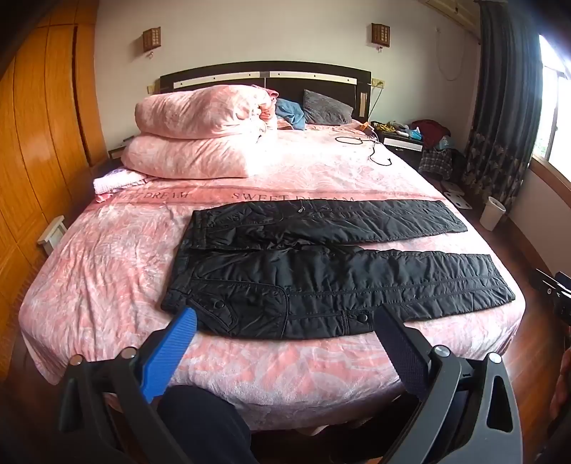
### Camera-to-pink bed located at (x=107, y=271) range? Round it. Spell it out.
Seventeen inches.

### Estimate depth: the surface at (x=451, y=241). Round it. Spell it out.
Twenty-three inches.

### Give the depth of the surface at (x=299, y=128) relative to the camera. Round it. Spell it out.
Fifty-seven inches.

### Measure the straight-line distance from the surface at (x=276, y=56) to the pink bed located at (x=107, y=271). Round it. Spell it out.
Seventy-nine inches.

